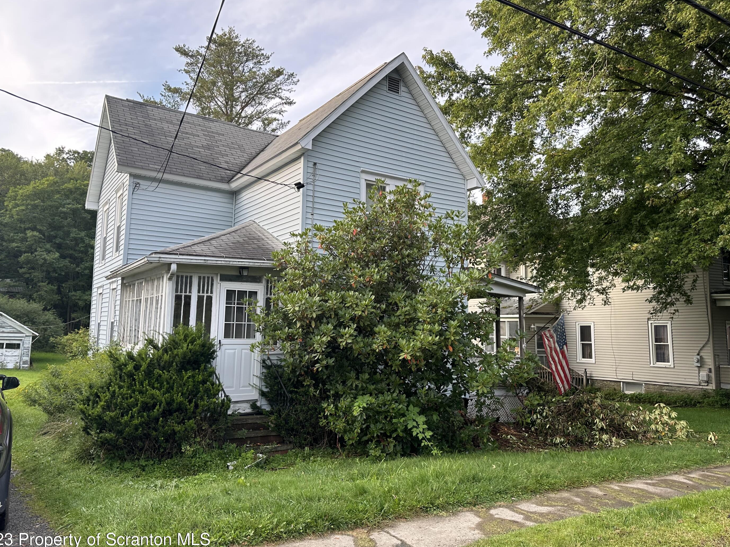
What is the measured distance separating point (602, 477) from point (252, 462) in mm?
4925

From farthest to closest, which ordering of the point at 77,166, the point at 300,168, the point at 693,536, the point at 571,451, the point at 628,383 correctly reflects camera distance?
the point at 77,166 → the point at 628,383 → the point at 300,168 → the point at 571,451 → the point at 693,536

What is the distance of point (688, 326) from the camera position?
1911 cm

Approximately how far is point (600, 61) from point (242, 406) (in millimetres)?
11344

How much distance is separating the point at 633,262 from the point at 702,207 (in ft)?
6.00

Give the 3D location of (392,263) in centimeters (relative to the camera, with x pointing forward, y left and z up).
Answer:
(889, -47, 17)

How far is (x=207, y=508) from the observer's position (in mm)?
5098

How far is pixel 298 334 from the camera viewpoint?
838cm

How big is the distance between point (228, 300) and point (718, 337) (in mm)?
17490

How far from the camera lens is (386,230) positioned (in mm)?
9234

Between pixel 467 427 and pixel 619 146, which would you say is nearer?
pixel 467 427

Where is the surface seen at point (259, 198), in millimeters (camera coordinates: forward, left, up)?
(12791, 2633, 1883)

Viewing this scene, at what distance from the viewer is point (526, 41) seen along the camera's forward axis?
50.2 ft

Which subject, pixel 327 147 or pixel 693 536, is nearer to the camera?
pixel 693 536

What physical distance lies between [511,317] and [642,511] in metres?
18.2

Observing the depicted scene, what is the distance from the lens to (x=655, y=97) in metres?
13.8

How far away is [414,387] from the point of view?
28.5 ft

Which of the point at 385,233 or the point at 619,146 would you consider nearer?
the point at 385,233

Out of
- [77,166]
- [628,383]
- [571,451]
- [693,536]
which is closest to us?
[693,536]

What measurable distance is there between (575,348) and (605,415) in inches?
563

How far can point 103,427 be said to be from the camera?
7403 mm

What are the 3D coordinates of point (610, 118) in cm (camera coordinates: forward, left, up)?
(1494, -708, 448)

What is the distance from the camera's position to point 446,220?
43.1 ft
